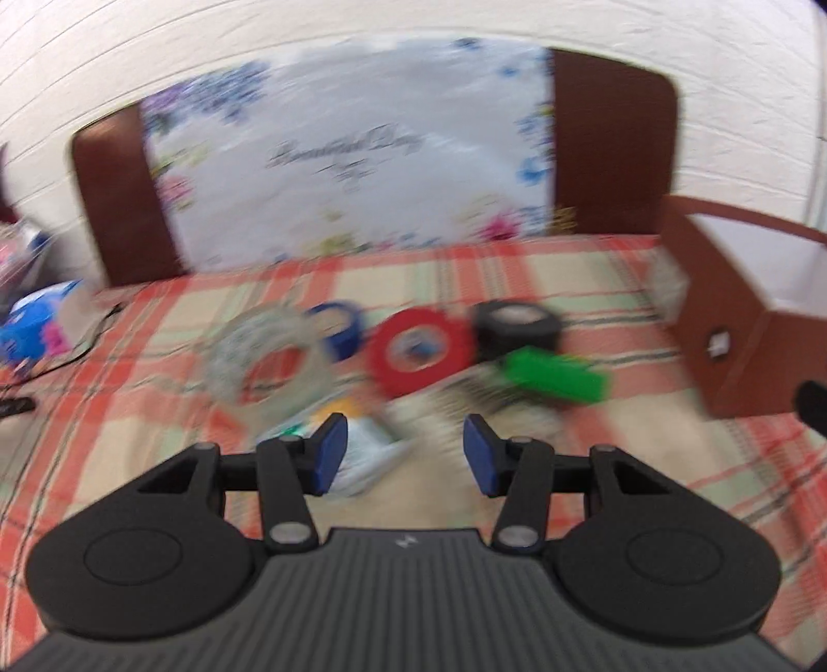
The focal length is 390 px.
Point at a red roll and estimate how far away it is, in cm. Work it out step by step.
Pixel: (414, 334)
Edge pixels: (368, 369), (467, 324)
Size in pixels = √((467 − 368)² + (369 − 324)²) = 109 px
Real size ≈ 7.4 cm
Depth = focal length × real size ÷ size in pixels = 390 × 7.4 ÷ 109 = 26.5 cm
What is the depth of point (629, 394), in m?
0.239
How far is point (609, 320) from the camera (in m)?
0.305
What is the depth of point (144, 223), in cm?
40.6
